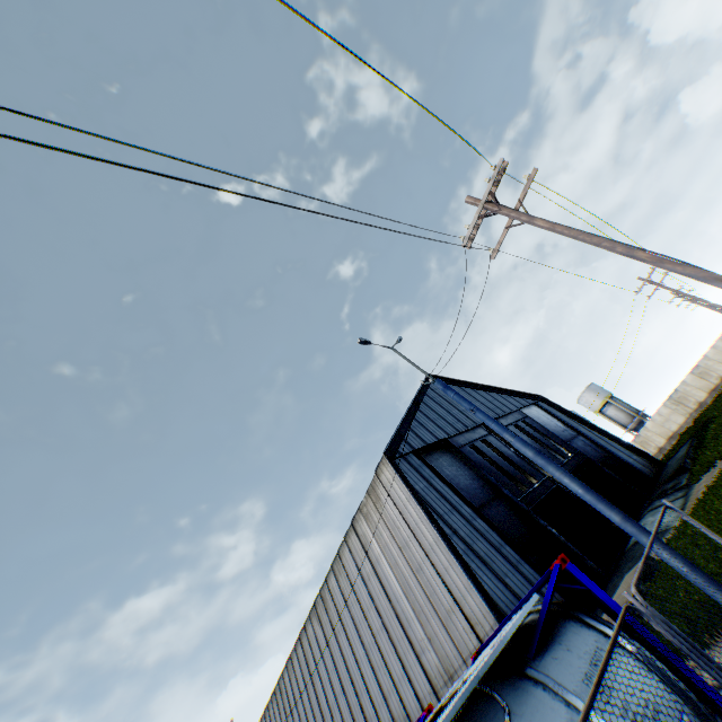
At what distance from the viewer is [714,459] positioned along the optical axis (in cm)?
1980

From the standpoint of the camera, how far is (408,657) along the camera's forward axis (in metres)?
17.5

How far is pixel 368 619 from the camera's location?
20391 millimetres

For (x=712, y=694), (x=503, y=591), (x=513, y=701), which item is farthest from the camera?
(x=503, y=591)

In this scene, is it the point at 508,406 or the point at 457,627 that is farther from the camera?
the point at 508,406

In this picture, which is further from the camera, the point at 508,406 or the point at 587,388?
the point at 587,388

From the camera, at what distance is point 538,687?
4.06 meters

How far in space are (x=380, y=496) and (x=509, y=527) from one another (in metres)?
7.00

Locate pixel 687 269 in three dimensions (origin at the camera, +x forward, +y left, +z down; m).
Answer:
(7.03, -6.36, -1.79)

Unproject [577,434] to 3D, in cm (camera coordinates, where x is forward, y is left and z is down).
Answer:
(3131, -1874, 641)

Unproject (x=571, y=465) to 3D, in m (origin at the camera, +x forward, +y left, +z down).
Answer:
(26.00, -15.15, 7.52)

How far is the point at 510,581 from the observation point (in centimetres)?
1566

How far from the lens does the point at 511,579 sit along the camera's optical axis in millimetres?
15781

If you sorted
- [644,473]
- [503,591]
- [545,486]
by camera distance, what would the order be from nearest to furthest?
[503,591]
[545,486]
[644,473]

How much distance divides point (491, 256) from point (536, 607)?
810 centimetres

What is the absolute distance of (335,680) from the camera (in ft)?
75.5

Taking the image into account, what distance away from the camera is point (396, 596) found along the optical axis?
1845 centimetres

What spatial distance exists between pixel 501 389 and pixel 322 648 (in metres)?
25.2

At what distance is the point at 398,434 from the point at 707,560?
48.1 feet

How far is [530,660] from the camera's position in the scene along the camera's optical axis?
4.43 meters

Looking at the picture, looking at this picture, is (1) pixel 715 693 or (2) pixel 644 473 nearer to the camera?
(1) pixel 715 693

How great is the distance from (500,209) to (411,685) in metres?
20.8

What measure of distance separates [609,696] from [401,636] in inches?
678
